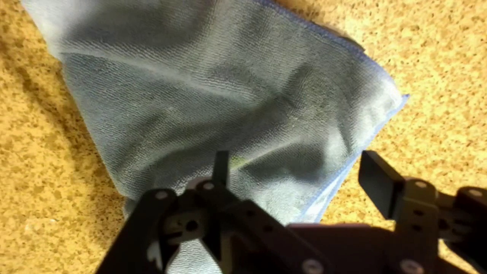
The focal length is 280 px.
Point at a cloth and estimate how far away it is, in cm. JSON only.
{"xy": [202, 76], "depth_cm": 22.6}
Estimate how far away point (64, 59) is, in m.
0.225
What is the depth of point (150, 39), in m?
0.218
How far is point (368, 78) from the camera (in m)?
0.208
